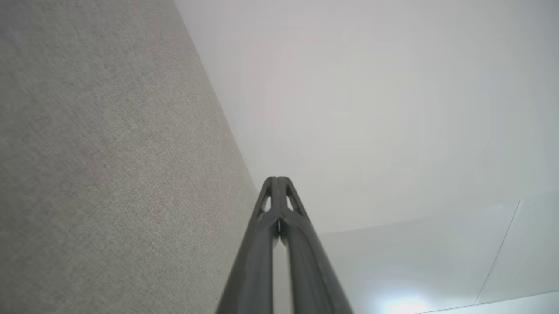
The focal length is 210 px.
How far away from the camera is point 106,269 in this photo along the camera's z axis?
14.6cm

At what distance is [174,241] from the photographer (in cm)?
20.8

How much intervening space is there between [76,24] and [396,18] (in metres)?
0.54

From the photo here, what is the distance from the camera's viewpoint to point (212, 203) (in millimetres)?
283

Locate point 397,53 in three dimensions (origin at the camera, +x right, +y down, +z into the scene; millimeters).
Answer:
(276, -218, 491)

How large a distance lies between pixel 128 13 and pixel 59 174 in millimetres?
189

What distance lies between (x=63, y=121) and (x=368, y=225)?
0.89m

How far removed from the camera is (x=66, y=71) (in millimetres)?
149

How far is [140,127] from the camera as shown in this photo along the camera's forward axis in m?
0.20

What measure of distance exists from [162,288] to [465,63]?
693 mm

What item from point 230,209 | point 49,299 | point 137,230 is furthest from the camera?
point 230,209

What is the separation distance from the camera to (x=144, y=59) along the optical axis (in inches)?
9.17

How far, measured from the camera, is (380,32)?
470 mm

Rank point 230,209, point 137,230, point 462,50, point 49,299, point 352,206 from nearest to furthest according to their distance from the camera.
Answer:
point 49,299, point 137,230, point 230,209, point 462,50, point 352,206

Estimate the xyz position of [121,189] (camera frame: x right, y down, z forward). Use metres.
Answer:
(-0.126, 0.033, 0.169)

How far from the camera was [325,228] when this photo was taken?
853 mm

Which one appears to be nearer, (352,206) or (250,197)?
(250,197)

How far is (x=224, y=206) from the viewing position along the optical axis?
311 mm

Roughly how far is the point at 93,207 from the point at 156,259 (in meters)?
0.07

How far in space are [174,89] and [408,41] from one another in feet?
1.63

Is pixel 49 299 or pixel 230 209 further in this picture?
pixel 230 209

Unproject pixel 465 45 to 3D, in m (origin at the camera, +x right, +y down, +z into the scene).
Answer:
(0.419, -0.229, 0.463)

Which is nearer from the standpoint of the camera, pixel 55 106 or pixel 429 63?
pixel 55 106
